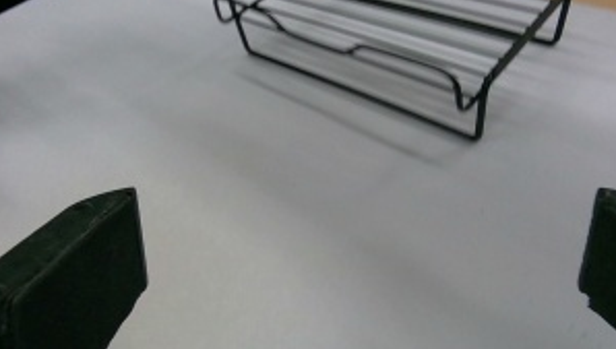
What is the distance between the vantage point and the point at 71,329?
67 mm

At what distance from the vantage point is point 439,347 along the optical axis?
0.180m

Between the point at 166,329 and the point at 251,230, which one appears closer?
the point at 166,329

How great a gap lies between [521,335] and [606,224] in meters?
0.115

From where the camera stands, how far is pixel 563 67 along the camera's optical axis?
0.279 metres

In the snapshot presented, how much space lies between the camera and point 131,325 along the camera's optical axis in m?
0.214

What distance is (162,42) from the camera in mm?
400

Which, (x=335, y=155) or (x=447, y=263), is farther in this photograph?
(x=335, y=155)

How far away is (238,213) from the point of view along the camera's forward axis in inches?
9.77

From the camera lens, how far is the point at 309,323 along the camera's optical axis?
198 mm

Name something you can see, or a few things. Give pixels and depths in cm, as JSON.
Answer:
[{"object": "rack", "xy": [399, 25], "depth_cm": 34.5}]

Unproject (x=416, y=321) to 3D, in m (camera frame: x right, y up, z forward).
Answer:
(0.046, -0.062, 0.189)

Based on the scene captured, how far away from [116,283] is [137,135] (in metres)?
0.254

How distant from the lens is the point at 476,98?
0.756 feet

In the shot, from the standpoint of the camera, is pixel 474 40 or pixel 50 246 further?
pixel 474 40

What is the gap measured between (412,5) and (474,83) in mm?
112

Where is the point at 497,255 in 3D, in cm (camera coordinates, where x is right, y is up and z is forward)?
(8.6, -3.7, 20.2)

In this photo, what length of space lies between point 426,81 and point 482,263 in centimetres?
13.7
